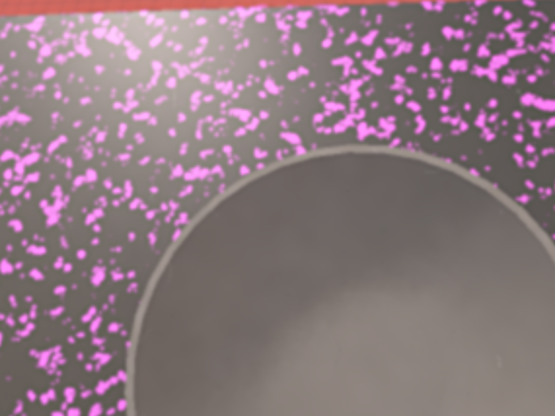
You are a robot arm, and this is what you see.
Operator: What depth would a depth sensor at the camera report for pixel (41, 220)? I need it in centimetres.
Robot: 32.7 centimetres
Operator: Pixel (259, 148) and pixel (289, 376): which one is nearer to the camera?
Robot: pixel (289, 376)
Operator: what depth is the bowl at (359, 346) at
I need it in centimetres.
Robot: 26.4 centimetres
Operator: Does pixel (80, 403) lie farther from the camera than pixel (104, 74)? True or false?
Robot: false
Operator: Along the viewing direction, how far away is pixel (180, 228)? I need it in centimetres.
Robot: 30.7 centimetres
